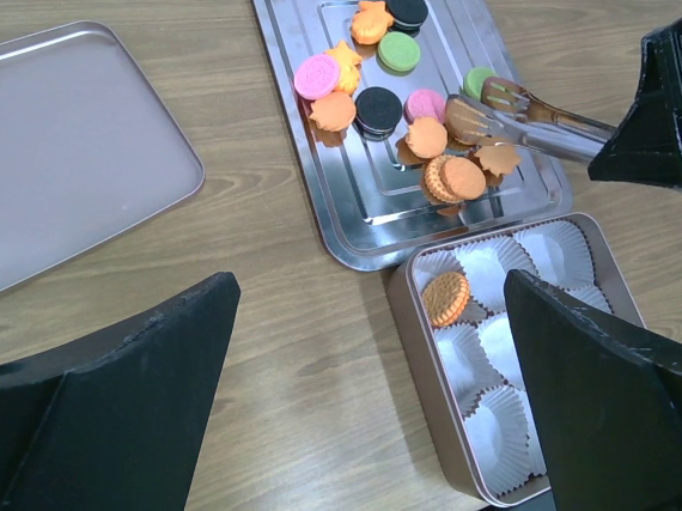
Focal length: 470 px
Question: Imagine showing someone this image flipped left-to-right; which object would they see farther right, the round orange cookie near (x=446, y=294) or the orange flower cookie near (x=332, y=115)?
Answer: the orange flower cookie

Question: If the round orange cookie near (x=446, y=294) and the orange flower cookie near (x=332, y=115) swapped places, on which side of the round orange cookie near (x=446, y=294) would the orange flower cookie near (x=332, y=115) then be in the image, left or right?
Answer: right

